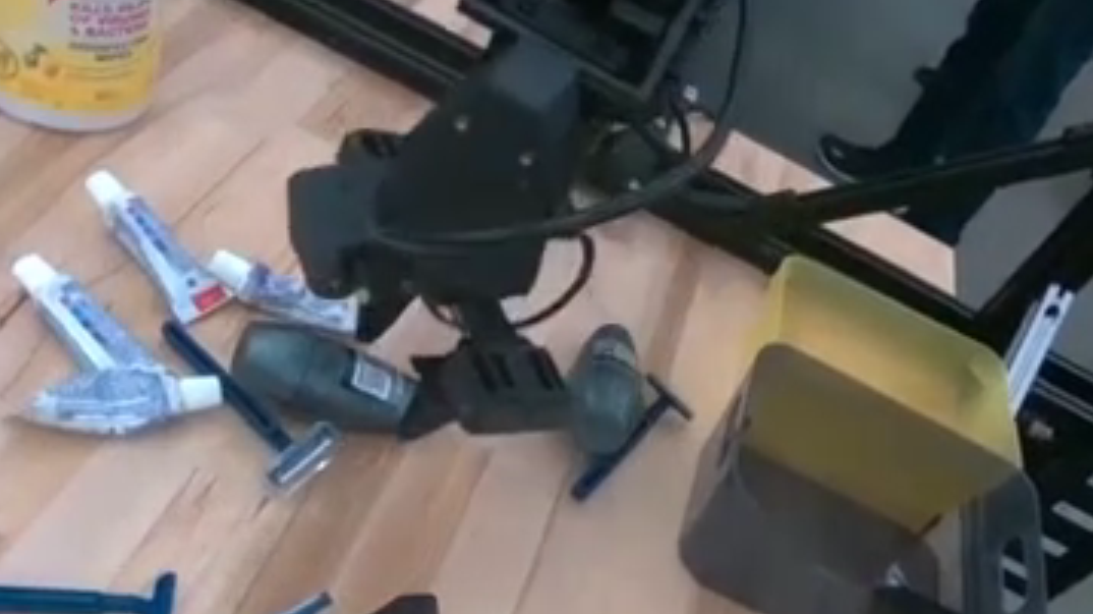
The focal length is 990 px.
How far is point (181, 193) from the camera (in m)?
0.60
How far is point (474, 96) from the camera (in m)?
0.33
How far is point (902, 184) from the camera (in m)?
0.72
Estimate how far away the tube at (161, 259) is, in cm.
57.1
